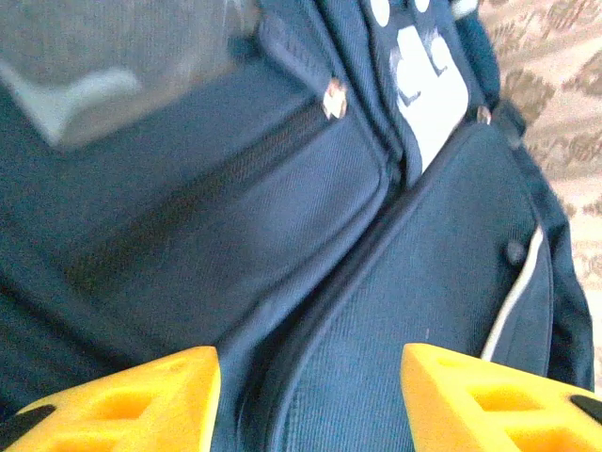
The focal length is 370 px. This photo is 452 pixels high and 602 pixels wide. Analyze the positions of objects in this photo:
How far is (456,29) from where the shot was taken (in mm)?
252

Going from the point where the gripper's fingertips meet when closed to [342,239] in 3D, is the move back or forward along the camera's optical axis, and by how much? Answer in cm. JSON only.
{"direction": "forward", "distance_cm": 3.8}

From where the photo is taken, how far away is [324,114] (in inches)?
5.24

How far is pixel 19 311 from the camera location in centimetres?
7.4

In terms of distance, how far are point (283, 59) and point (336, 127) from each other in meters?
0.03

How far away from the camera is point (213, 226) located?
102 mm

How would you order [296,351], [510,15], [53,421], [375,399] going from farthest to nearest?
[510,15] → [375,399] → [296,351] → [53,421]

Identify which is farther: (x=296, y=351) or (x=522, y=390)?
(x=296, y=351)

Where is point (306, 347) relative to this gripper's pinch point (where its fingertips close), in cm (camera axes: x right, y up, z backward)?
(-0.1, -0.3, -1.9)

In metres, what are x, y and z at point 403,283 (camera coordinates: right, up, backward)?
(0.040, -0.023, -0.149)

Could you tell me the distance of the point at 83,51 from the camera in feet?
0.28

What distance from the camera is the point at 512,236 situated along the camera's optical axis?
0.23 m

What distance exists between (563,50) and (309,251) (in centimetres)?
42.4

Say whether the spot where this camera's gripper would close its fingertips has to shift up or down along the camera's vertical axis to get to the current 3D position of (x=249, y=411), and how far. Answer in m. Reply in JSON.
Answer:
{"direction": "down", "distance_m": 0.020}

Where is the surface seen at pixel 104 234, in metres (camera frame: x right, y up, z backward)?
(-0.047, -0.002, -0.085)

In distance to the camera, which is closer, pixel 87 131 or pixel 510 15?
pixel 87 131

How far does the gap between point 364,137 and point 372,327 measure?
0.240 feet

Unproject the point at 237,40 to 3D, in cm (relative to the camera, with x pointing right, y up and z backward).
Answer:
(-2.1, 5.8, -11.5)

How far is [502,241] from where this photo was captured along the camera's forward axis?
223mm

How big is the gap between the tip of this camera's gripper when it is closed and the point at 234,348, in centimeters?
2.3

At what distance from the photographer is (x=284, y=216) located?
11.8cm

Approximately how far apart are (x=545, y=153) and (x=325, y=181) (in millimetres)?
410

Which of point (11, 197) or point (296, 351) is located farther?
point (296, 351)

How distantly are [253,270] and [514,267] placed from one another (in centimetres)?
19.1

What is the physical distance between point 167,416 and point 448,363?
0.06 metres

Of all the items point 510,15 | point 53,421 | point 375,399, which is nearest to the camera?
point 53,421

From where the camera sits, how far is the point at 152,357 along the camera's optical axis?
0.09 metres
